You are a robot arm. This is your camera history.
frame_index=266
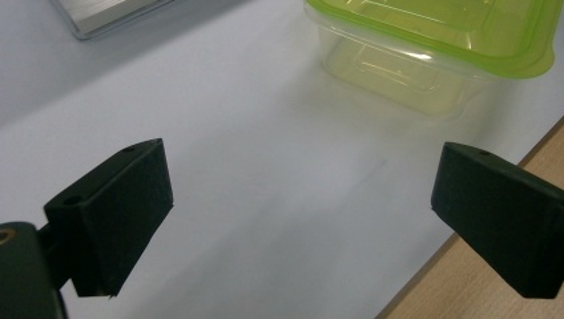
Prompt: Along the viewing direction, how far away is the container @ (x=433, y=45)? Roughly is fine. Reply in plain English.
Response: The distance from the camera to the container @ (x=433, y=45) comes out to 119 millimeters.

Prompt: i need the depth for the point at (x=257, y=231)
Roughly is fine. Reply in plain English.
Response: In camera coordinates, the point at (x=257, y=231) has a depth of 133 millimeters.

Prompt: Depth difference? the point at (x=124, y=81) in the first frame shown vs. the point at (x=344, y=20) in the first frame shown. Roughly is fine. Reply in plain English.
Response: Measured from the camera, the point at (x=124, y=81) in the first frame shown sits behind the point at (x=344, y=20) in the first frame shown by 54 millimeters.

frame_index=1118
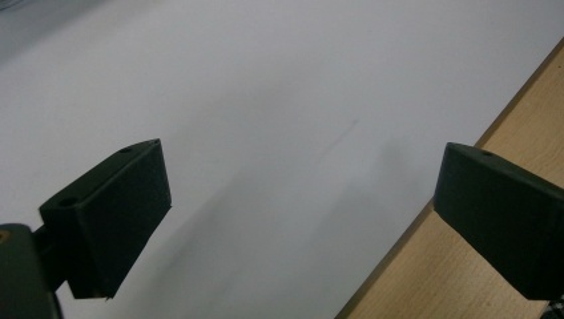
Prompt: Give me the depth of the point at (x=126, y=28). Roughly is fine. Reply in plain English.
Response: The estimated depth of the point at (x=126, y=28) from the camera is 165 millimeters.

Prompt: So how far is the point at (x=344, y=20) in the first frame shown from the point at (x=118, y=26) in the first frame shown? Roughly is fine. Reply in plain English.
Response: The 3D distance between the point at (x=344, y=20) in the first frame shown and the point at (x=118, y=26) in the first frame shown comes to 175 millimeters.

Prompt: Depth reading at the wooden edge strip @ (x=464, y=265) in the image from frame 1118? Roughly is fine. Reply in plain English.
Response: The distance between the lens and the wooden edge strip @ (x=464, y=265) in the image from frame 1118 is 117 millimeters.

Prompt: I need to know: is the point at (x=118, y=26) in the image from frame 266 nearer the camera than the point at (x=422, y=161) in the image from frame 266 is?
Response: No

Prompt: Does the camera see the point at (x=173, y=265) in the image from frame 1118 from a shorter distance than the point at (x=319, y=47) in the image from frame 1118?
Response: Yes

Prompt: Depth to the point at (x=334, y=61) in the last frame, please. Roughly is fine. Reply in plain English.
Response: The distance from the camera to the point at (x=334, y=61) in the last frame comes out to 149 millimeters.

